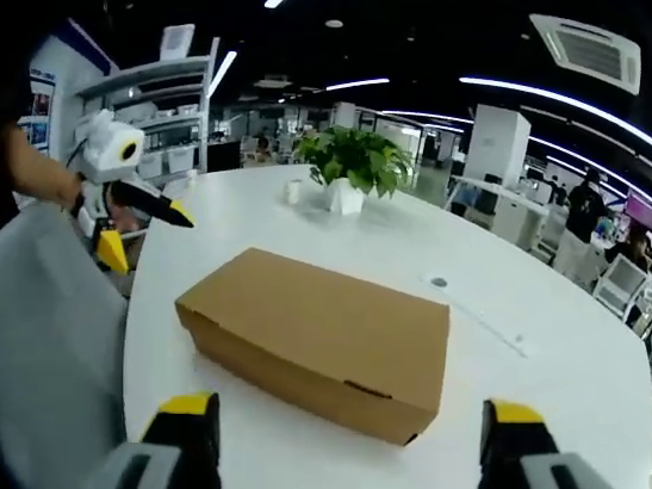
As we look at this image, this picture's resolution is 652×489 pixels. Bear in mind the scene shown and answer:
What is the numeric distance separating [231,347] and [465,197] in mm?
4605

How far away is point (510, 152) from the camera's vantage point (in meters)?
3.98

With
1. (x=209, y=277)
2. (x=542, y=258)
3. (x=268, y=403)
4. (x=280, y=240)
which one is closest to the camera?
(x=268, y=403)

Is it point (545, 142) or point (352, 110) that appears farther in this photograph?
point (352, 110)

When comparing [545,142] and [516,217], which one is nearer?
[516,217]

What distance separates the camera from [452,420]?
0.21 m

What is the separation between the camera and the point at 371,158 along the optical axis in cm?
67.4

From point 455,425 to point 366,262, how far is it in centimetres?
38.4

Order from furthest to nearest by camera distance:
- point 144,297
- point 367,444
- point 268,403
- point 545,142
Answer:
point 545,142
point 144,297
point 268,403
point 367,444

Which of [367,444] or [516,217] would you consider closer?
[367,444]

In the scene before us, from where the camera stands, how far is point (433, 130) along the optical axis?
582.2 centimetres

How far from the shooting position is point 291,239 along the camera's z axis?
634mm

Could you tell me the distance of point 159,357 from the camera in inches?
10.56

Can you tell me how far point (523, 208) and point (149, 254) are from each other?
329.1 centimetres

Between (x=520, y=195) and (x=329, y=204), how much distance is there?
4.69 metres

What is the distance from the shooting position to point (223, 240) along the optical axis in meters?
0.61

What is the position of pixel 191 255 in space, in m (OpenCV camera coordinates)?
(-0.314, 0.016, 0.526)

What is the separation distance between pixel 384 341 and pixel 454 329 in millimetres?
222

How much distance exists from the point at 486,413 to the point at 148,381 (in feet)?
1.17

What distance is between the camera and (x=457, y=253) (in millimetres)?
648

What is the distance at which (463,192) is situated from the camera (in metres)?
3.89

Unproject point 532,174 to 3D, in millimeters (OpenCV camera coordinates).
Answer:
(5048, -2021, 4579)

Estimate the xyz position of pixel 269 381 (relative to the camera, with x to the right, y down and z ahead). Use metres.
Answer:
(-0.061, 0.139, 0.228)
